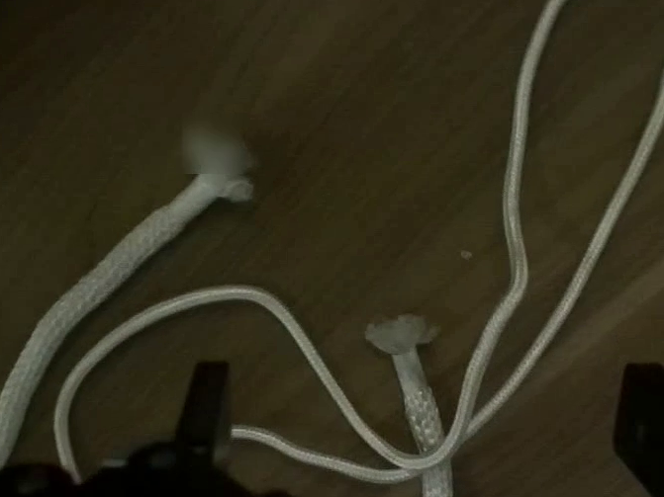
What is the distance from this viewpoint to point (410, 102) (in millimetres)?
316

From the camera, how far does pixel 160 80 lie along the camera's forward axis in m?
0.314

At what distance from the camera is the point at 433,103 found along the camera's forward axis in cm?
31.7

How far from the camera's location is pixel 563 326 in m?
0.336

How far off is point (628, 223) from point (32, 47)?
0.889 ft

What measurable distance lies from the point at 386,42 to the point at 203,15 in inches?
3.07

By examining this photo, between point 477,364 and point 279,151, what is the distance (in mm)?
132

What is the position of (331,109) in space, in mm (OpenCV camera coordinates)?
(-1, -60, 316)

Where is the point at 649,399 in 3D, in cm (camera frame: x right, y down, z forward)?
(6.4, 3.1, 14.9)

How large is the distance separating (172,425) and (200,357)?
38 mm

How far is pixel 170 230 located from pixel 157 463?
21.3cm

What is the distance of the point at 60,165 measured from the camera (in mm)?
320

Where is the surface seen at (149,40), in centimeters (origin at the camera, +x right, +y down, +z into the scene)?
(-7.8, -8.9, 31.1)

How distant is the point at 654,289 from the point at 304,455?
0.177 meters

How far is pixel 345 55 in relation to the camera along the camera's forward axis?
1.025 ft

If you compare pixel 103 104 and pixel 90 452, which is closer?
pixel 103 104

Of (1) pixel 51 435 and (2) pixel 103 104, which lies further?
(1) pixel 51 435

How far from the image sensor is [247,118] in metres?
0.316

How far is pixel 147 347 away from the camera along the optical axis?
1.102 feet

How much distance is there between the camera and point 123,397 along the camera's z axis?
0.341m
